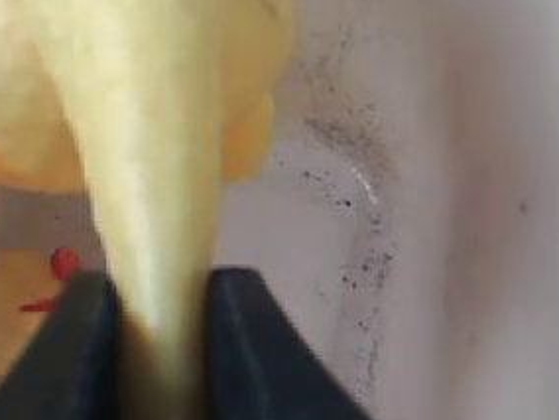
Q: Say the depth of the spot at (396,75).
A: 0.331 meters
Q: Say the depth of the spot at (558,66).
A: 0.222 meters
Q: Say the depth of the spot at (174,377).
A: 0.110 meters
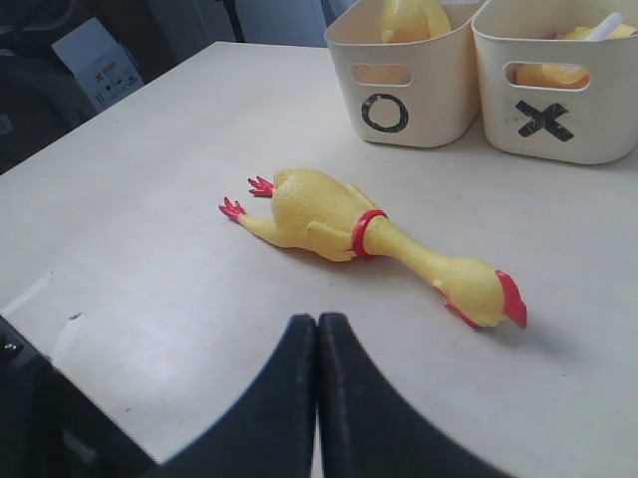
Q: Say the depth of the spot at (32,114).
A: 1.810 meters
Q: Say the depth of the spot at (24,395).
A: 0.484 meters
Q: Say the depth of the spot at (237,196).
A: 0.645 meters
